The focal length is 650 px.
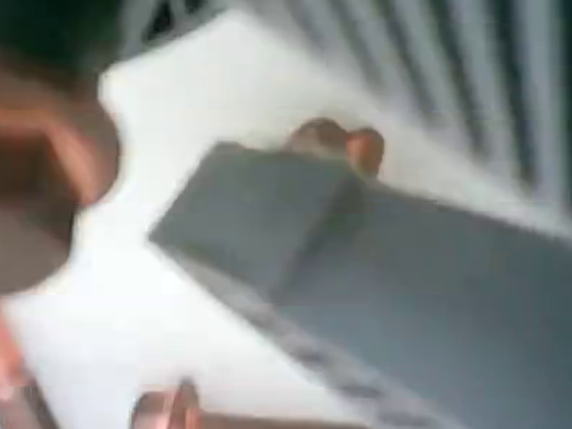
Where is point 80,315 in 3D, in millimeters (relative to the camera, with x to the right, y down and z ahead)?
(-78, 38, 240)

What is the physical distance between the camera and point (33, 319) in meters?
0.234

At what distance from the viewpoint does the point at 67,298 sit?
244 mm

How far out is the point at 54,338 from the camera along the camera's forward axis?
0.758 feet

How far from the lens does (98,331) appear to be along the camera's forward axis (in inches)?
9.39

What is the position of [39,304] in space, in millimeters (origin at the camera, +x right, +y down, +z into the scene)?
(-93, 34, 239)

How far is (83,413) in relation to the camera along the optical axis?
0.215 meters

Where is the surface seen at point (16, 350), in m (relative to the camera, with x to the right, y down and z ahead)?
(-0.089, 0.045, 0.209)

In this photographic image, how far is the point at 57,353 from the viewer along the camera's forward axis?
0.746ft

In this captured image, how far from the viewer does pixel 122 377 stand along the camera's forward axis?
0.228 metres

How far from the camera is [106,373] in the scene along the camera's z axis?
22.8 cm

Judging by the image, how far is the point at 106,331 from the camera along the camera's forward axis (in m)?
0.239
